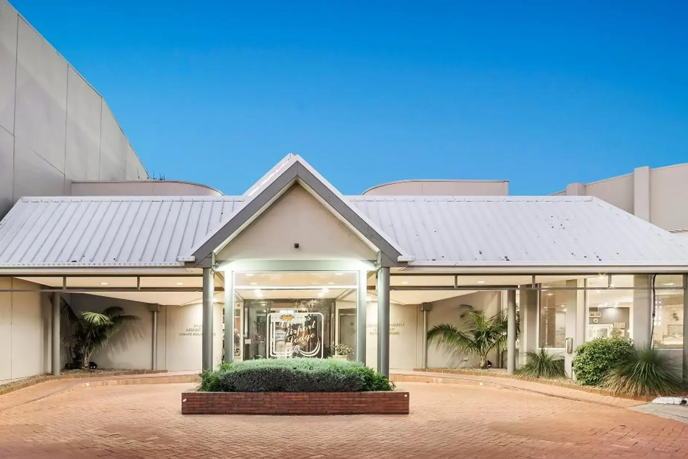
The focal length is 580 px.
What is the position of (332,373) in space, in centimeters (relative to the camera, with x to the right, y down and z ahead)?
(-26, 299, 1205)

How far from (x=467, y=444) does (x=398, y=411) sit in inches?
104

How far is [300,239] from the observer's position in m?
13.4

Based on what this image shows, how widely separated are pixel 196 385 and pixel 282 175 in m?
6.95

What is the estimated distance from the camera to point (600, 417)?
1212 centimetres

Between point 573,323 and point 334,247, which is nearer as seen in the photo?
point 334,247

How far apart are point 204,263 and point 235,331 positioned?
20.8 feet

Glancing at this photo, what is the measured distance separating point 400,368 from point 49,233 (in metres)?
12.8

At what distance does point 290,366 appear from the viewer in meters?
12.3

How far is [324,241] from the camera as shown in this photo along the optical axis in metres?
13.5

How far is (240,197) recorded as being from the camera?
17726 millimetres

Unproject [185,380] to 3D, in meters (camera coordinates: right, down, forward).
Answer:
(-4.88, 4.61, 17.39)

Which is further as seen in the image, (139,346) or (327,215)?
(139,346)

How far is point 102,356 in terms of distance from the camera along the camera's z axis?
1959 centimetres

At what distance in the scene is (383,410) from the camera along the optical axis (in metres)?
11.9

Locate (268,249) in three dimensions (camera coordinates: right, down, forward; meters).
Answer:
(-1.78, 0.48, 13.37)

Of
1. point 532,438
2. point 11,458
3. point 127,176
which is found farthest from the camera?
point 127,176

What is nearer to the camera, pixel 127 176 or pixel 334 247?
pixel 334 247

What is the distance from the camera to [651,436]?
10335 millimetres

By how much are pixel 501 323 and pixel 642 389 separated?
5.87m

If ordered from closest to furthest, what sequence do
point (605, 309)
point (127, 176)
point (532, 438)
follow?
point (532, 438), point (605, 309), point (127, 176)

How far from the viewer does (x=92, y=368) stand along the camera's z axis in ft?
62.4

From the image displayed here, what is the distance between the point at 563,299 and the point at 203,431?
41.9 feet
